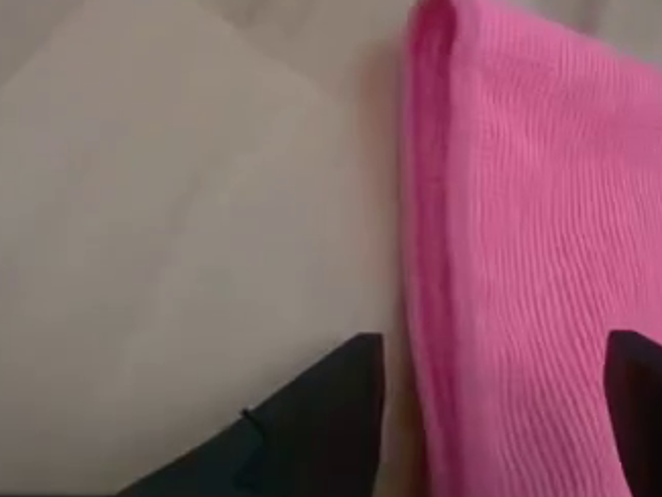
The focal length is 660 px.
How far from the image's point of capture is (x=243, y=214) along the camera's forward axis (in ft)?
0.342

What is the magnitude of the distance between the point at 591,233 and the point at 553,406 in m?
0.039

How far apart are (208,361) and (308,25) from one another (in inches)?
2.42

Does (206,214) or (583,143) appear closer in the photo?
(206,214)

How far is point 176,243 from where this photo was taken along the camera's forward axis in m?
0.099

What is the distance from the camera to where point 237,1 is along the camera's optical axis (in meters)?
0.114

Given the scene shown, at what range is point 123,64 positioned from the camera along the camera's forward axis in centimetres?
10.2

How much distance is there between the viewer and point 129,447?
0.089m

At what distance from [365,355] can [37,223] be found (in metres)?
0.046

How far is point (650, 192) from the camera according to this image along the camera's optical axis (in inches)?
5.70

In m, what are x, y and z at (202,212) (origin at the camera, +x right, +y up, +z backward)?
(-0.018, 0.005, -0.101)

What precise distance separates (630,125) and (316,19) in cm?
7.7

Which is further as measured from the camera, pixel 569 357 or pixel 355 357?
pixel 569 357

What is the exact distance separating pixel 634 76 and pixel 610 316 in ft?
0.194

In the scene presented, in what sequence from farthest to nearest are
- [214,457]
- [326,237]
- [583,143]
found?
[583,143] > [326,237] > [214,457]

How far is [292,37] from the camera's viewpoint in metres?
0.117

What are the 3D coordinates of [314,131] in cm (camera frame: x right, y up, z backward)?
(-0.2, 2.0, -11.4)

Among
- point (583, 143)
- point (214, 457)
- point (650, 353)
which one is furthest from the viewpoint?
point (583, 143)

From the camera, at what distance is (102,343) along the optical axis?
91 mm

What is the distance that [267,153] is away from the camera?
0.109 m

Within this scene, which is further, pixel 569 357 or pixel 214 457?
pixel 569 357

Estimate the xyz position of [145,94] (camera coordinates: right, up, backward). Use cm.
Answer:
(-2.7, 2.3, -10.2)
